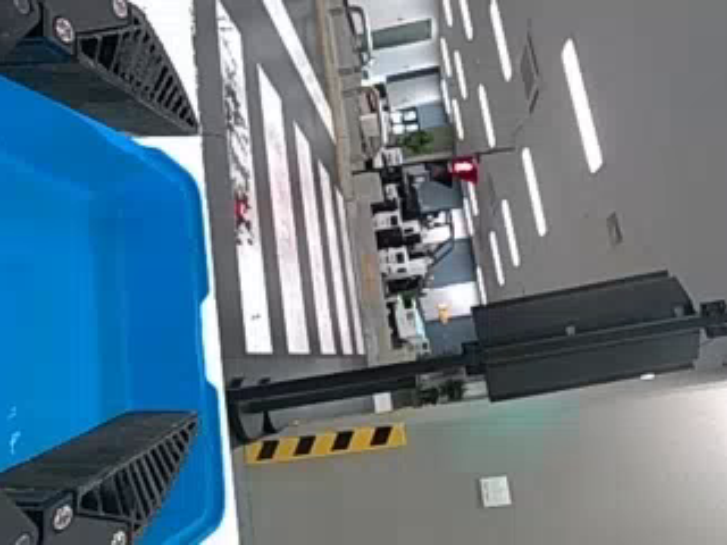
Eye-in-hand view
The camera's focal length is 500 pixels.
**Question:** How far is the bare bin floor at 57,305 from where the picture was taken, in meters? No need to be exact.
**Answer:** 0.38 m

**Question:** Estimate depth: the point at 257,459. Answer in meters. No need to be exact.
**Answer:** 2.43 m

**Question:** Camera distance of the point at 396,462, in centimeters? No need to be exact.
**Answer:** 232 cm

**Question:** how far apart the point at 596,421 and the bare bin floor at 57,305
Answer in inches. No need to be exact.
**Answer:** 92 in

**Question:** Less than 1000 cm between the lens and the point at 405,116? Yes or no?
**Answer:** yes

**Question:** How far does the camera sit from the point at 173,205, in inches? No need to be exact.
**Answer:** 19 in

